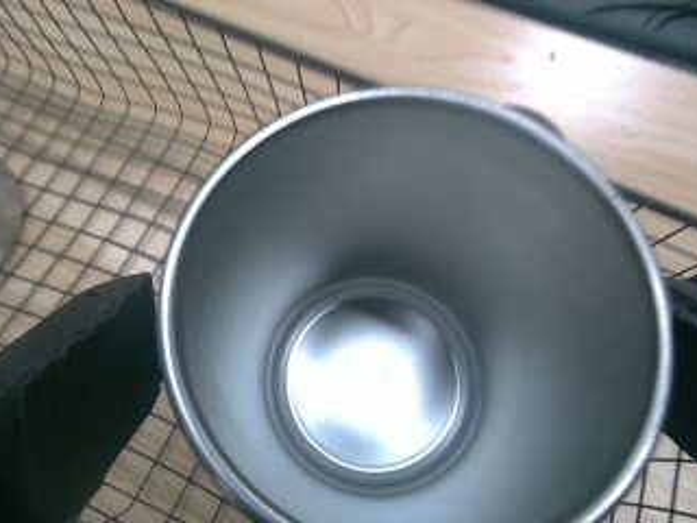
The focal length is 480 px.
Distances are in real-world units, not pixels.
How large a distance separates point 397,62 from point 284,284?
17.5cm

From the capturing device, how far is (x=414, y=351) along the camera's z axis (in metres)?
0.124

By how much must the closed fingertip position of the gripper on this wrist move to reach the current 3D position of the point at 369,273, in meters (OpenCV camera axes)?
(-0.004, -0.003, 0.011)

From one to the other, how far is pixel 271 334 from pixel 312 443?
27 millimetres

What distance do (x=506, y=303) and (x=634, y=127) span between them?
180 millimetres

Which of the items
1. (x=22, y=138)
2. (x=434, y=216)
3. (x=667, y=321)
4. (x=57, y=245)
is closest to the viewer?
(x=667, y=321)

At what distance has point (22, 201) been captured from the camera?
0.200 m

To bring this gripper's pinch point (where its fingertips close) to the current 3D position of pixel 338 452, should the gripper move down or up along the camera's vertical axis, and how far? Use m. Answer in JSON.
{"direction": "down", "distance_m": 0.039}

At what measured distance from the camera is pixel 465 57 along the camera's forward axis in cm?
24.5

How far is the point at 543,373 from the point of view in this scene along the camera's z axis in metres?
0.096

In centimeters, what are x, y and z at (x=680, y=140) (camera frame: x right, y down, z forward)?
(16.1, -5.9, 22.7)

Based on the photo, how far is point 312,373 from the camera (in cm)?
12.1

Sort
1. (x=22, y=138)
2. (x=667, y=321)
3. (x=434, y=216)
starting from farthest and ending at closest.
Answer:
(x=22, y=138) > (x=434, y=216) > (x=667, y=321)

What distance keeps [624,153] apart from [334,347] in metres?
0.183

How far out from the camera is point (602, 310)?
86mm

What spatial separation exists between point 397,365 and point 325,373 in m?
0.019

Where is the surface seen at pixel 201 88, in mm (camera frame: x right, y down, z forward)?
(-71, -84, 229)

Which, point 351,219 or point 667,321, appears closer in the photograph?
point 667,321

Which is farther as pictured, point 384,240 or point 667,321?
point 384,240

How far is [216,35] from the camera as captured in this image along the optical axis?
244mm

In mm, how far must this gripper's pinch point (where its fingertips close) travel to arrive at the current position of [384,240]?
11

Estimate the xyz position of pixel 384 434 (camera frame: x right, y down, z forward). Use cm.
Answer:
(0.9, 4.2, 11.4)

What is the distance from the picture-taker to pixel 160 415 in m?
0.168

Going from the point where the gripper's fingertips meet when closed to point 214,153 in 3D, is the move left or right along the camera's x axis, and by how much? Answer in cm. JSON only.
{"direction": "left", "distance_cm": 6.9}

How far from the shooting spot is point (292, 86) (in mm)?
231

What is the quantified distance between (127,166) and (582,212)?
0.189m

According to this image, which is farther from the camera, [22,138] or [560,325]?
[22,138]
